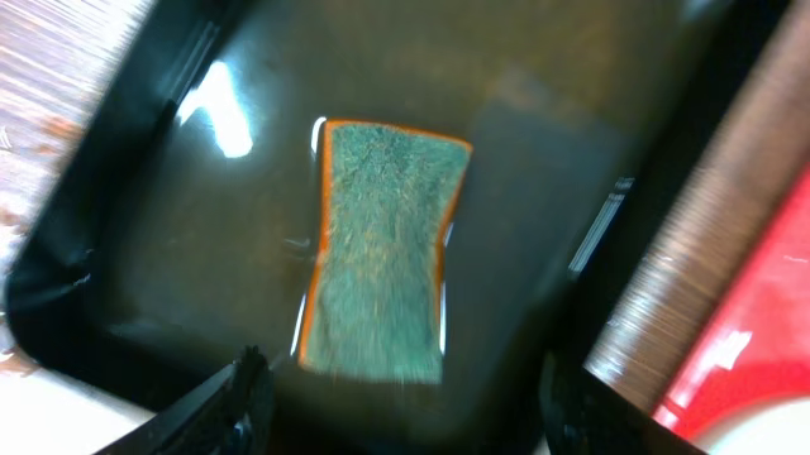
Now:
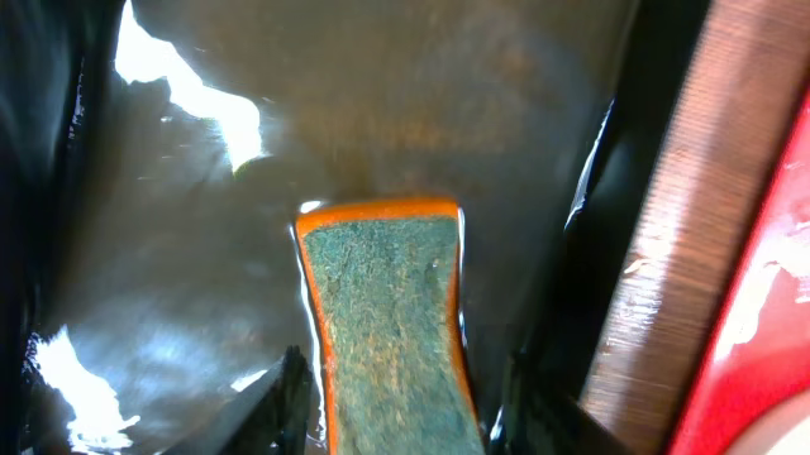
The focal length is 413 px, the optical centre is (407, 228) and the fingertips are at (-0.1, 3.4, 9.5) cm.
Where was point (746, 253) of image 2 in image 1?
[745, 271]
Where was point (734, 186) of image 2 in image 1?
[746, 210]
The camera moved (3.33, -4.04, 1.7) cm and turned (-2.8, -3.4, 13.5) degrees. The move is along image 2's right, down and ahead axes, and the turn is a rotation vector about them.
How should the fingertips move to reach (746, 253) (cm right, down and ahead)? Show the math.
Same point in image 1: (745, 271)
Lens distortion: small
With the camera's turn undone = (745, 271) rotated by (2.8, 3.4, -13.5) degrees = (787, 165)
Parallax in y = 165 - 253 = -88 px
Pixels from centre = 165 - 228 = -63 px
Depth = (focal length * move down - pixels from centre * move ahead) / parallax = (413 * (-4.04) - (-63) * 1.7) / (-88) = (-1668.52 - (-107.1)) / (-88) = -1561.42 / (-88) = 17.7 cm
Right of the camera ~ 14.8 cm
Down from the camera ~ 1.1 cm
From the fingertips = (right, down, depth) - fingertips = (14.8, 1.1, 17.7) - (-0.1, 3.4, 9.5) = (14.9, -2.3, 8.2) cm
If I closed now, would that point be between the fingertips? no
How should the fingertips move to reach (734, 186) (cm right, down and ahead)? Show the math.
Same point in image 1: (746, 210)
Lens distortion: small
With the camera's turn undone = (746, 210) rotated by (2.8, 3.4, -13.5) degrees = (775, 102)
Parallax in y = 102 - 186 = -84 px
Pixels from centre = 102 - 228 = -126 px
Depth = (focal length * move down - pixels from centre * move ahead) / parallax = (413 * (-4.04) - (-126) * 1.7) / (-84) = (-1668.52 - (-214.2)) / (-84) = -1454.32 / (-84) = 17.3 cm
Right of the camera ~ 13.9 cm
Down from the camera ~ -1.8 cm
From the fingertips = (right, down, depth) - fingertips = (13.9, -1.8, 17.3) - (-0.1, 3.4, 9.5) = (14.0, -5.2, 7.8) cm
If I closed now, would that point be between the fingertips? no
